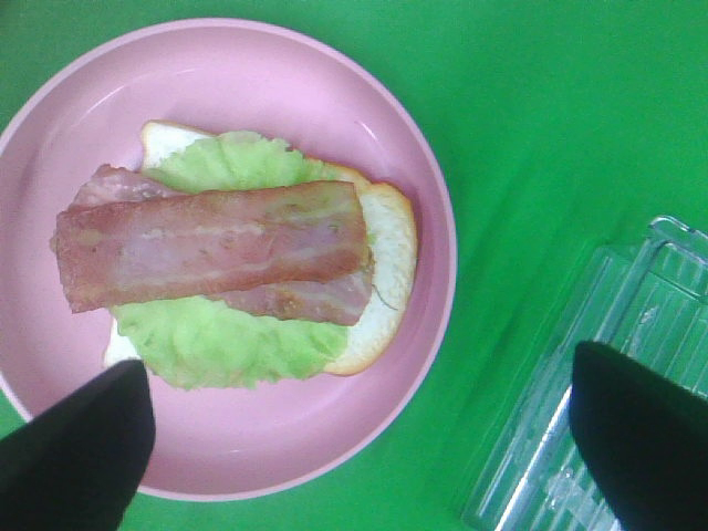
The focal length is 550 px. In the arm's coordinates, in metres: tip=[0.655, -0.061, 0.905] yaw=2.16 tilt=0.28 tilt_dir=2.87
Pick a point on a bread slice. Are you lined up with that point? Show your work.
Bread slice: at (384, 205)
Going straight down, the gripper lands at: (286, 263)
Offset right in the picture ≈ 0.048 m
Offset up in the picture ≈ 0.025 m
Picture right, in the arm's axes = (cos(yaw), sin(yaw)) = (cos(2.16), sin(2.16)) = (-0.556, 0.831)
Picture up, in the arm's axes = (-sin(yaw), cos(yaw)) = (-0.831, -0.556)
Move = offset right × picture right + offset up × picture up = 0.048 × (-0.556, 0.831) + 0.025 × (-0.831, -0.556) = (-0.047, 0.026) m
Goal = tip + move = (0.655, -0.061) + (-0.047, 0.026) = (0.608, -0.035) m
Length of the move = √((-0.047)² + 0.026²) = 0.054 m
Lined up (within 0.02 m)? 0.054 ≥ 0.02, so no
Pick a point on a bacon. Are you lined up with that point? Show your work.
Bacon: at (207, 242)
Going straight down, the gripper lands at: (286, 263)
Offset right in the picture ≈ -0.033 m
Offset up in the picture ≈ 0.010 m
Picture right, in the arm's axes = (cos(yaw), sin(yaw)) = (cos(2.16), sin(2.16)) = (-0.556, 0.831)
Picture up, in the arm's axes = (-sin(yaw), cos(yaw)) = (-0.831, -0.556)
Move = offset right × picture right + offset up × picture up = -0.033 × (-0.556, 0.831) + 0.010 × (-0.831, -0.556) = (0.010, -0.033) m
Goal = tip + move = (0.655, -0.061) + (0.010, -0.033) = (0.665, -0.094) m
Length of the move = √(0.010² + (-0.033)²) = 0.034 m
Lined up (within 0.02 m)? 0.034 ≥ 0.02, so no
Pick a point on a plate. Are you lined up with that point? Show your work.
Plate: at (215, 74)
Going straight down, the gripper lands at: (286, 263)
Offset right in the picture ≈ -0.027 m
Offset up in the picture ≈ 0.082 m
Picture right, in the arm's axes = (cos(yaw), sin(yaw)) = (cos(2.16), sin(2.16)) = (-0.556, 0.831)
Picture up, in the arm's axes = (-sin(yaw), cos(yaw)) = (-0.831, -0.556)
Move = offset right × picture right + offset up × picture up = -0.027 × (-0.556, 0.831) + 0.082 × (-0.831, -0.556) = (-0.053, -0.068) m
Goal = tip + move = (0.655, -0.061) + (-0.053, -0.068) = (0.602, -0.129) m
Length of the move = √((-0.053)² + (-0.068)²) = 0.086 m
Lined up (within 0.02 m)? 0.086 ≥ 0.02, so no
